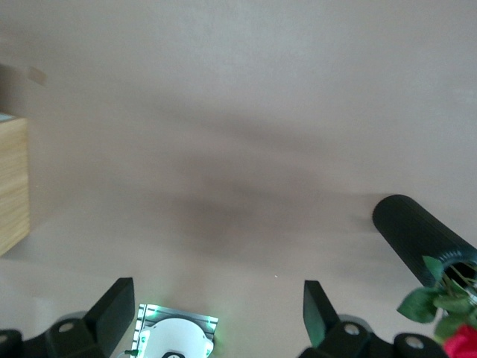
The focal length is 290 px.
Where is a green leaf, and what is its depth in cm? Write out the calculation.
Position in the image: (418, 307)
Endpoints: (413, 321), (424, 287)
Size in pixels = sqrt((424 - 413)^2 + (321 - 287)^2) = 36 px
Actual size: about 4.6 cm
Depth = focal length * actual size / size in pixels = 290 * 4.6 / 36 = 37.1 cm
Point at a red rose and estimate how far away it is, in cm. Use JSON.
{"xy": [464, 344], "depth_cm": 32.0}
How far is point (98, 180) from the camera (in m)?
0.576
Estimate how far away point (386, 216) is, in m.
0.559
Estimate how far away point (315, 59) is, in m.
0.495
